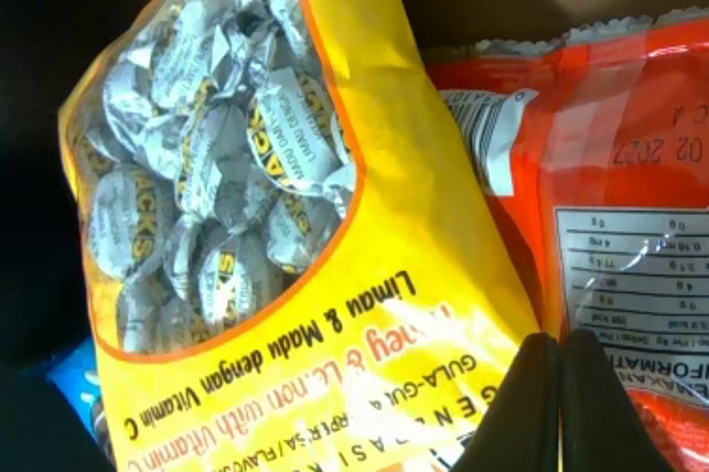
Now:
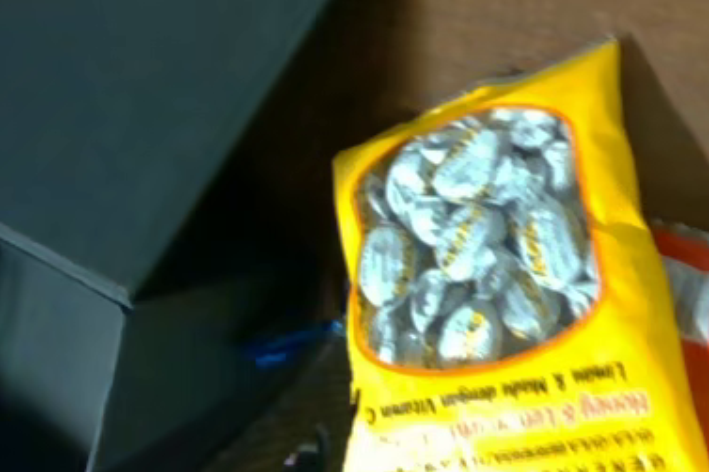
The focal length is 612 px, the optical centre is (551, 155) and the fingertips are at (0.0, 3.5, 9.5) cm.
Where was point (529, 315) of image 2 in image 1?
[291, 239]
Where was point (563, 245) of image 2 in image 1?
[298, 126]
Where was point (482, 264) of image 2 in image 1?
[211, 185]
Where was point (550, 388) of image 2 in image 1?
[324, 333]
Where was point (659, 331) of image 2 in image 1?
[447, 204]
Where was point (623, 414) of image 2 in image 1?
[425, 342]
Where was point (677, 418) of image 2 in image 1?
[494, 317]
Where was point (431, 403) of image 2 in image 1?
[192, 393]
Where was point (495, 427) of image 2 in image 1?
[274, 405]
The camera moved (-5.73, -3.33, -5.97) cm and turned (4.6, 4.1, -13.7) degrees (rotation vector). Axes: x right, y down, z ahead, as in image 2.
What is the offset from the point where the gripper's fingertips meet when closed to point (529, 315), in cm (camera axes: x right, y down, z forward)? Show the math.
Same point in image 1: (291, 239)
Lens distortion: small
Corrected for the turn = (291, 239) rotated by (-4.6, -4.1, 13.7) degrees = (216, 220)
Shift in x = 216 − 529 = -313 px
Pixels from centre = 216 − 551 = -335 px
Depth = (focal length × move right − pixels from centre × move ahead) ÷ shift = (612 × (-5.73) − (-335) × (-5.97)) ÷ (-313) = (-3506.76 − 1999.95) ÷ (-313) = -5506.71 ÷ (-313) = 17.6 cm
Right of the camera = (x − centre x) × depth ÷ focal length = (529 − 551) × 17.6 ÷ 612 = -0.6 cm
Down from the camera = (y − centre y) × depth ÷ focal length = (315 − 155) × 17.6 ÷ 612 = 4.6 cm
Offset = (right, down, depth) − fingertips = (-0.6, 4.6, 17.6) − (0.0, 3.5, 9.5) = (-0.6, 1.1, 8.1) cm
Between the fingers? no
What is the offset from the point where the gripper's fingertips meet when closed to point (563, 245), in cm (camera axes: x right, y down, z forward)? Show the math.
Same point in image 1: (298, 126)
Lens distortion: small
Corrected for the turn = (298, 126) rotated by (-4.6, -4.1, 13.7) degrees = (256, 109)
Shift in x = 256 − 563 = -307 px
Pixels from centre = 256 − 551 = -295 px
Depth = (focal length × move right − pixels from centre × move ahead) ÷ shift = (612 × (-5.73) − (-295) × (-5.97)) ÷ (-307) = (-3506.76 − 1761.15) ÷ (-307) = -5267.91 ÷ (-307) = 17.2 cm
Right of the camera = (x − centre x) × depth ÷ focal length = (563 − 551) × 17.2 ÷ 612 = 0.3 cm
Down from the camera = (y − centre y) × depth ÷ focal length = (245 − 155) × 17.2 ÷ 612 = 2.5 cm
Offset = (right, down, depth) − fingertips = (0.3, 2.5, 17.2) − (0.0, 3.5, 9.5) = (0.3, -1.0, 7.7) cm
Between the fingers? no
